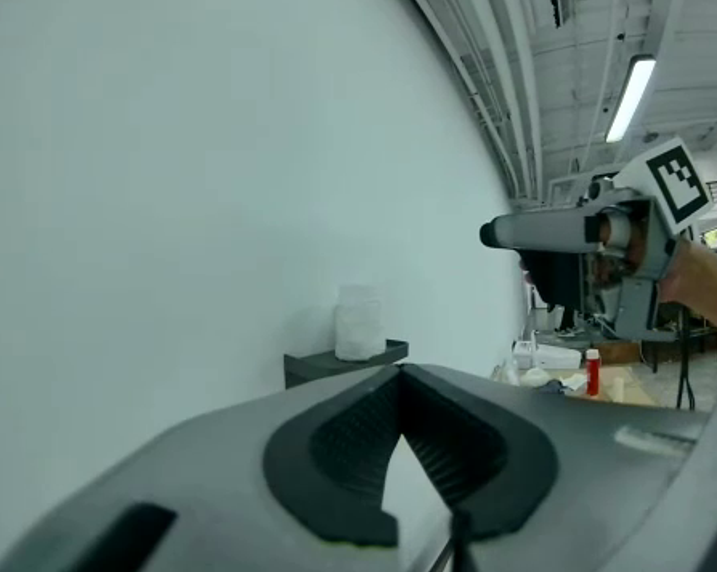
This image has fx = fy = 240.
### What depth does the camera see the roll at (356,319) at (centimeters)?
Estimated at 32 centimeters.

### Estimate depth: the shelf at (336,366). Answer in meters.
Looks like 0.29 meters.

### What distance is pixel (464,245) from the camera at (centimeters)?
Close to 102 centimeters.

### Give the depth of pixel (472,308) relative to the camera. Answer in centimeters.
Depth: 107 centimeters.

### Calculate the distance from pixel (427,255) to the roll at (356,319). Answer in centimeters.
The distance is about 44 centimeters.

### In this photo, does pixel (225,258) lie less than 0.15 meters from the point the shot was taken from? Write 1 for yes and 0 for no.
0

